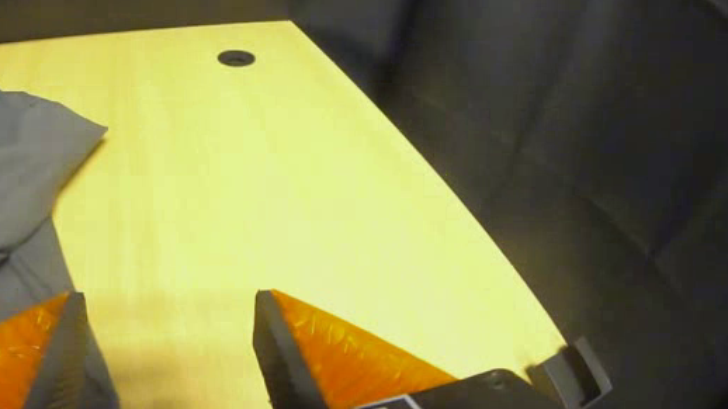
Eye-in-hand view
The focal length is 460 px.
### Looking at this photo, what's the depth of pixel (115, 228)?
32.4 cm.

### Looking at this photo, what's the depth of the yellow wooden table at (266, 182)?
41.3 cm.

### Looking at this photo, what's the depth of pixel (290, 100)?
53.1 cm.

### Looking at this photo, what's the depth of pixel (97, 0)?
50.2 cm.

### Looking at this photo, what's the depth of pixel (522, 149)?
72.6 cm.

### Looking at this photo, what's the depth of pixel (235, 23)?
66.5 cm.

